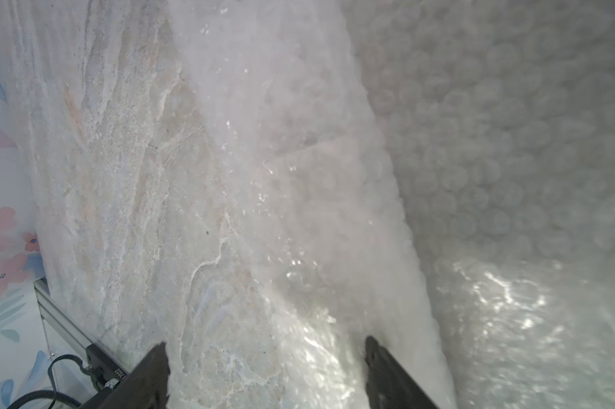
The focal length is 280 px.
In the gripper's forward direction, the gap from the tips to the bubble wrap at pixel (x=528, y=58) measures 52 millimeters.
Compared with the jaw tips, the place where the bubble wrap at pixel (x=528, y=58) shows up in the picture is higher.
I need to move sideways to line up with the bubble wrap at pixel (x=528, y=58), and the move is 90 millimeters to the right.
